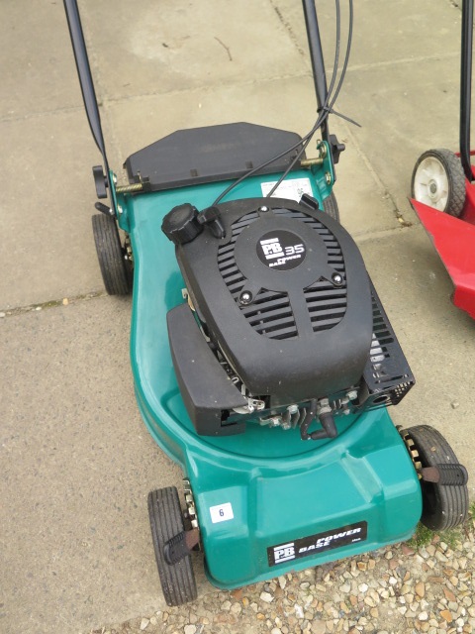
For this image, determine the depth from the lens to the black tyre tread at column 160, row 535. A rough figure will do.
1.2 m
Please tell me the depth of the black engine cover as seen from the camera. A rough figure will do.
1.1 m
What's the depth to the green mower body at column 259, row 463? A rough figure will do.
1.3 m
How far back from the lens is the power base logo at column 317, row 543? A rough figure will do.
1.2 m
